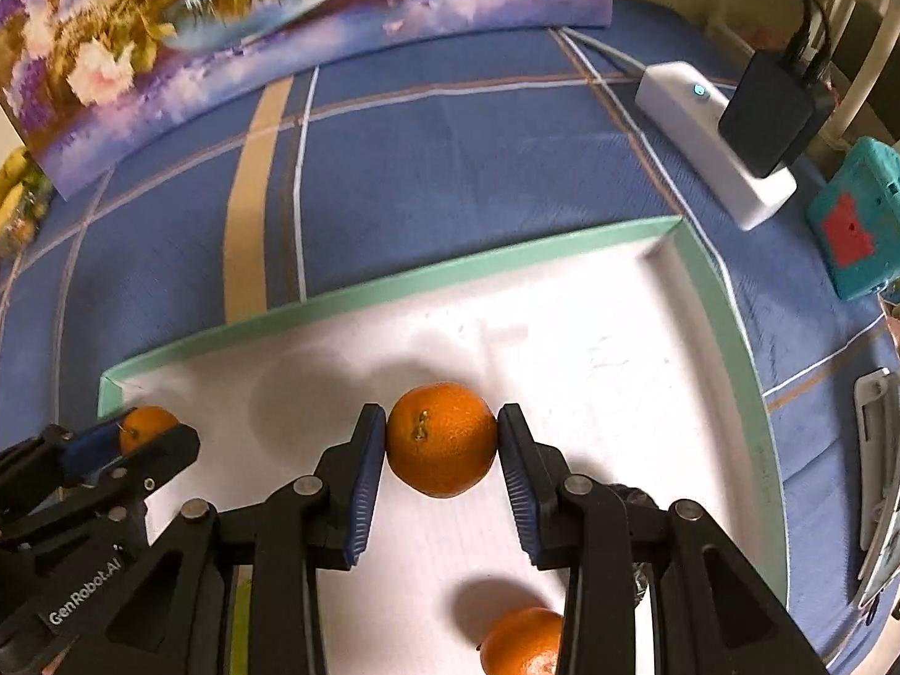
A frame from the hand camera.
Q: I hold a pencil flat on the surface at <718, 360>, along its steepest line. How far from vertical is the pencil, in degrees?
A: roughly 14 deg
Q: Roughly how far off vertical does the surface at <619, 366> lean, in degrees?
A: roughly 89 deg
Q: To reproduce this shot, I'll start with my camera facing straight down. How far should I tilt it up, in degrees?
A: roughly 18 deg
